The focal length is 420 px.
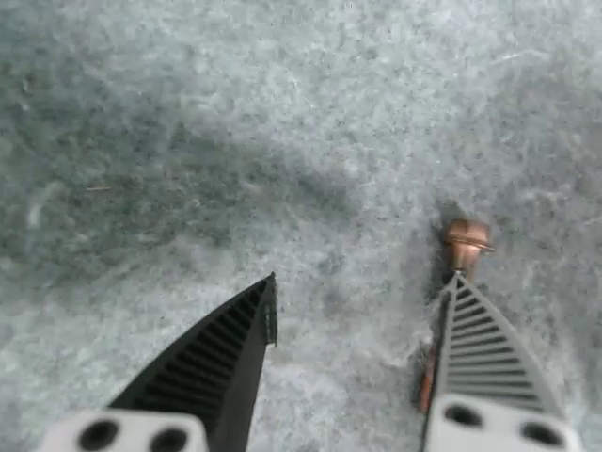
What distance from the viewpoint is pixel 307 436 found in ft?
0.472

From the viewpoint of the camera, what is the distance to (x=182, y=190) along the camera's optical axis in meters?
0.135

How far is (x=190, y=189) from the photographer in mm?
136

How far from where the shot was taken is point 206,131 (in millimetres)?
139

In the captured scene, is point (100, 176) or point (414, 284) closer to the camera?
point (100, 176)

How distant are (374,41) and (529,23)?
0.084 m

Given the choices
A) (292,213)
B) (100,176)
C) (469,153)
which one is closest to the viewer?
(100,176)

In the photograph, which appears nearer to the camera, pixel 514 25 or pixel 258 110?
pixel 258 110

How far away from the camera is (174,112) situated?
136mm

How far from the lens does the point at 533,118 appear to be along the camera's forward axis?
0.622 ft

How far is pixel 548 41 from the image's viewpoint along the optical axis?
197mm

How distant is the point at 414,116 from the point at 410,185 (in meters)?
0.028

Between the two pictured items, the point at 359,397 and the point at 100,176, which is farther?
the point at 359,397

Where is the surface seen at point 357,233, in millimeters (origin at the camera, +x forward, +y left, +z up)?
(156, -21, -2)

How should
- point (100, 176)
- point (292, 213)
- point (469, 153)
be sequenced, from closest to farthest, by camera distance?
point (100, 176)
point (292, 213)
point (469, 153)

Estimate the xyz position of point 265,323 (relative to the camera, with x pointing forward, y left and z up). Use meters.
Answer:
(0.120, 0.010, -0.027)

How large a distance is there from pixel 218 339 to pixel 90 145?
0.234 ft

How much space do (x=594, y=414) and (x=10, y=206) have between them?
242mm

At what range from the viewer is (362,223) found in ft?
0.514

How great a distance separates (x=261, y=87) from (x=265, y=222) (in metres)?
0.047

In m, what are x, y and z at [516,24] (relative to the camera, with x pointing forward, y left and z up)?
(0.191, -0.097, 0.090)

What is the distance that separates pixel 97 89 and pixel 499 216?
0.158 m

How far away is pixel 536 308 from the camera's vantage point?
18.2cm
